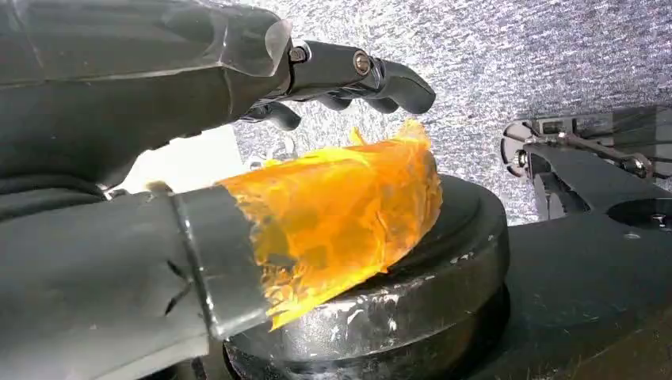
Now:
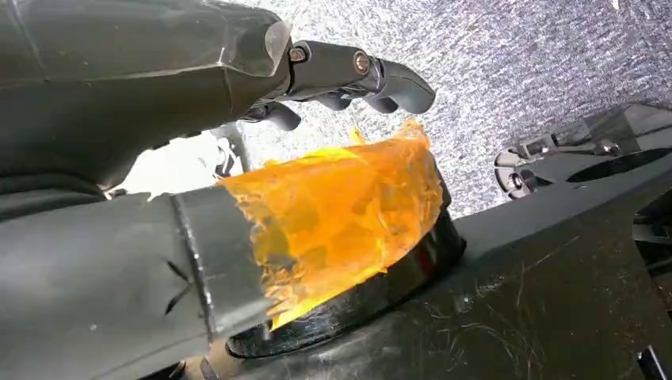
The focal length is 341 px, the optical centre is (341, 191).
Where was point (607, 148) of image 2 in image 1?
[639, 164]
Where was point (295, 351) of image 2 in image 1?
out of view
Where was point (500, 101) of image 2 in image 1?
[531, 67]
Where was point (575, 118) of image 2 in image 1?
[603, 106]
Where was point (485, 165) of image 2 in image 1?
[492, 131]
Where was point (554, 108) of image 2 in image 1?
[585, 90]
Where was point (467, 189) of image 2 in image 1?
[466, 150]
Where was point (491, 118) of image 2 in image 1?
[516, 83]
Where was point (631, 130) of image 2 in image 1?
[654, 135]
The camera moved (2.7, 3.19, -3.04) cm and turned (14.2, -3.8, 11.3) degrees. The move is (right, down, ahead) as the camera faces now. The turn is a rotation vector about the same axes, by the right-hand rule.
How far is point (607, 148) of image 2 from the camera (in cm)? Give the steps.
In image 1: (639, 164)
Lens distortion: small
Corrected for the turn = (639, 164) rotated by (-14.2, 3.8, -11.3) degrees = (674, 186)
Parallax in x = 674 - 607 = 67 px
Pixels from centre = 674 - 341 = 333 px
Depth = (focal length * move right - pixels from centre * move ahead) / parallax = (341 * 2.7 - 333 * (-3.04)) / 67 = (920.7 - (-1012.32)) / 67 = 1933.02 / 67 = 28.9 cm
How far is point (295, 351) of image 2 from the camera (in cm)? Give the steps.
In image 1: out of view, so can't triangulate
Estimated depth ≈ 10.4 cm
